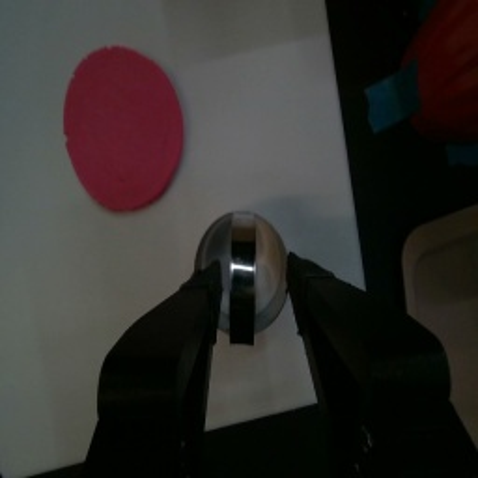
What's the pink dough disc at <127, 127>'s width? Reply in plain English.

To grasp the pink dough disc at <127, 127>, the gripper must open about 0.079 m.

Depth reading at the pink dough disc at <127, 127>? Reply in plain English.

The estimated depth of the pink dough disc at <127, 127> from the camera is 0.188 m.

